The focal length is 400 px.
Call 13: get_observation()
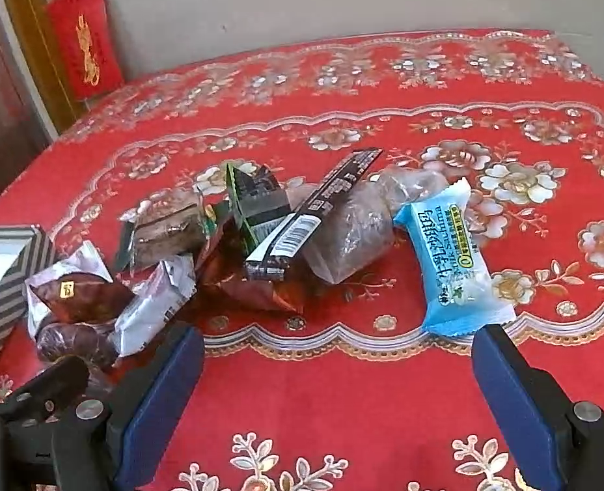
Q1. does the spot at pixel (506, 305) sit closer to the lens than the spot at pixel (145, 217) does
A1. yep

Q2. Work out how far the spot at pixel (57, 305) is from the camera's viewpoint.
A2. 21.6 cm

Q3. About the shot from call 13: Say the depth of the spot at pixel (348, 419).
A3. 17.6 cm

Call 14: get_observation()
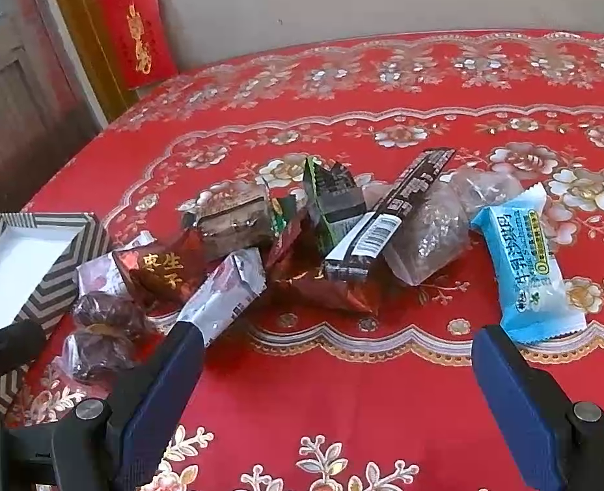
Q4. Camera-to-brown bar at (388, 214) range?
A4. 19.8 cm

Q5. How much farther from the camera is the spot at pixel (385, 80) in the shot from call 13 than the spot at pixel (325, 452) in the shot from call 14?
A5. 27.6 cm

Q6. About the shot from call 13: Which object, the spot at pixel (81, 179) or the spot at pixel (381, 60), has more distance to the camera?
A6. the spot at pixel (381, 60)

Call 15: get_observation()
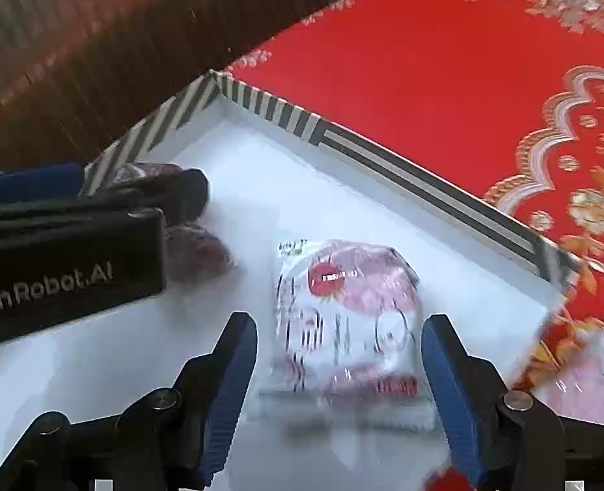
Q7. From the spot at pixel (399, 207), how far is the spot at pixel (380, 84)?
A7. 11.2 cm

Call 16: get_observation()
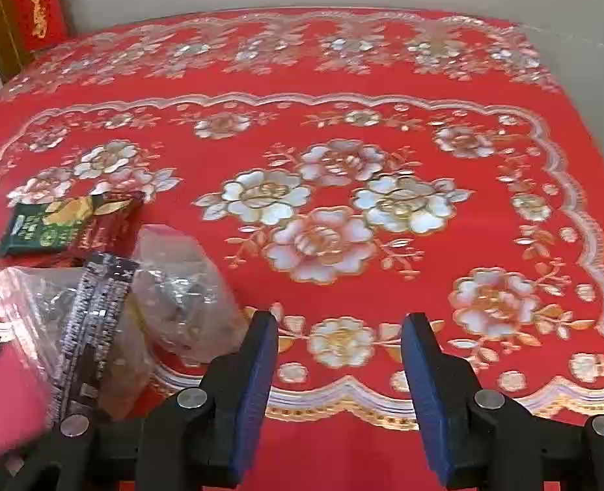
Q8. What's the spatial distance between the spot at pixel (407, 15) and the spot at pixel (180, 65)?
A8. 33.0 cm

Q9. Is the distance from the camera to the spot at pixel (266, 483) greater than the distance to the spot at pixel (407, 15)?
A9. nope

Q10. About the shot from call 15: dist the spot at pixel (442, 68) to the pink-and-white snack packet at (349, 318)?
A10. 19.1 cm

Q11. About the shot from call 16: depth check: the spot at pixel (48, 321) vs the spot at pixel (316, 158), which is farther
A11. the spot at pixel (316, 158)

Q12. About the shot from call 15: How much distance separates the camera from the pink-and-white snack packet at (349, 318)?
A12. 13.7 cm

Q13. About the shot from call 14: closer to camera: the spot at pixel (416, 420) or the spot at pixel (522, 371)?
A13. the spot at pixel (522, 371)

